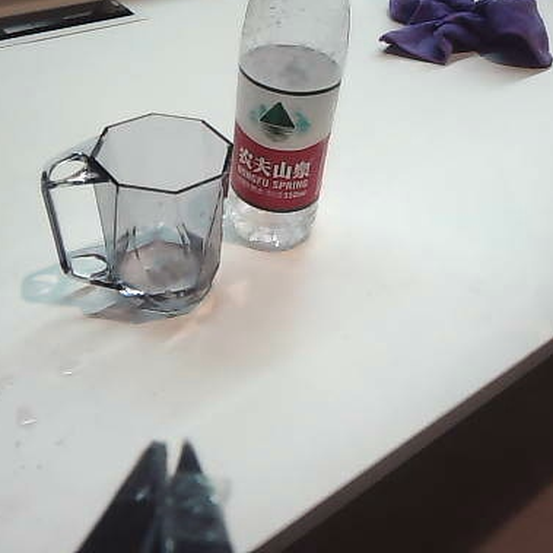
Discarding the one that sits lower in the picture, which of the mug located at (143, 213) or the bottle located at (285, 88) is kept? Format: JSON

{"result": "the bottle"}

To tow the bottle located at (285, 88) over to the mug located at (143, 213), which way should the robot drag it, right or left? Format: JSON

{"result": "left"}

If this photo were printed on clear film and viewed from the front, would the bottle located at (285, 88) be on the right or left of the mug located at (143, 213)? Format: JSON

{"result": "right"}

